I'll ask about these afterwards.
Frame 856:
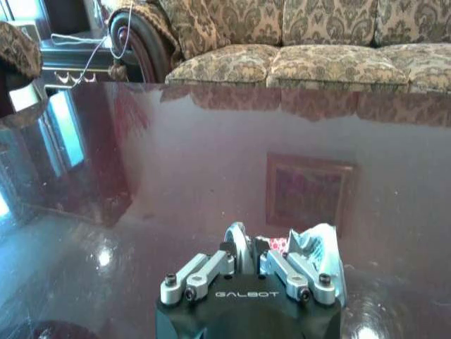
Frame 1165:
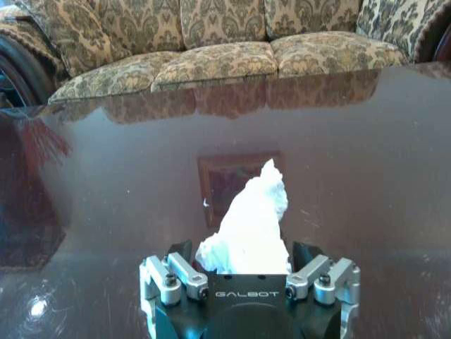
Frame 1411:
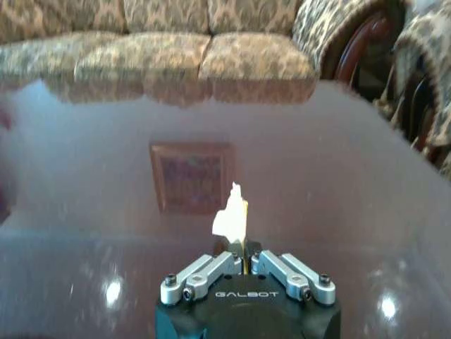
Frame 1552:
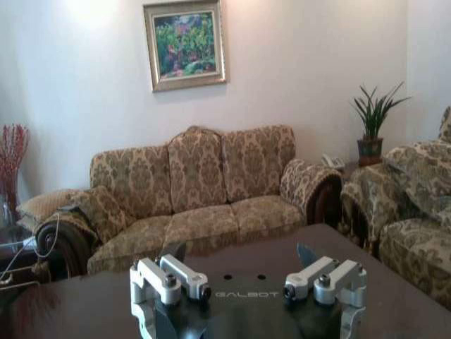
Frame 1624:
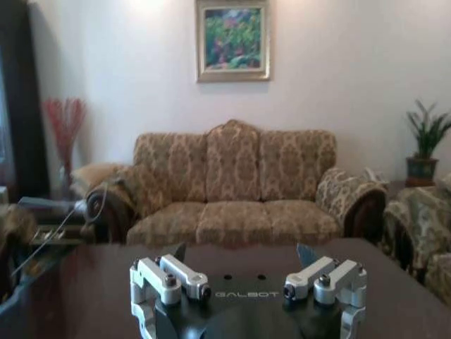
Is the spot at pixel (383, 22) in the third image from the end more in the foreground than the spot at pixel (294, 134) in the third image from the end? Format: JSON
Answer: {"answer": false}
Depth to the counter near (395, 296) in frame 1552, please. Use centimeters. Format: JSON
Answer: {"answer_cm": 79.9}
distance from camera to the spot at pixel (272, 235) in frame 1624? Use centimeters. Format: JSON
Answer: {"answer_cm": 170.2}
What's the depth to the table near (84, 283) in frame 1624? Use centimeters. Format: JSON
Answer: {"answer_cm": 103.0}
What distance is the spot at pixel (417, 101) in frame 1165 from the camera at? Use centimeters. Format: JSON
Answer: {"answer_cm": 44.4}
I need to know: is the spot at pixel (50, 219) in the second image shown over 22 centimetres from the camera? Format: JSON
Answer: {"answer": true}
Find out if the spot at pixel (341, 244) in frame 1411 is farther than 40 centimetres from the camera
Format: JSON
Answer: {"answer": false}
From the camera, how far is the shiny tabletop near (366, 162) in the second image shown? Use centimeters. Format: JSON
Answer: {"answer_cm": 32.6}
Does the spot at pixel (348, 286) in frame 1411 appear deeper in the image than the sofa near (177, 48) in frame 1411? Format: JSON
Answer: {"answer": false}
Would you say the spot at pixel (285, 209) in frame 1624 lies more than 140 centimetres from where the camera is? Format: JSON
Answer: {"answer": true}
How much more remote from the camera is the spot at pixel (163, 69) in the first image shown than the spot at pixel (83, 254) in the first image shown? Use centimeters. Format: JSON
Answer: {"answer_cm": 94.7}
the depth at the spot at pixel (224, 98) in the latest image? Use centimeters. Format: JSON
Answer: {"answer_cm": 257.9}
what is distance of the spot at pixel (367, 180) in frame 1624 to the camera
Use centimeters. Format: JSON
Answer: {"answer_cm": 173.3}
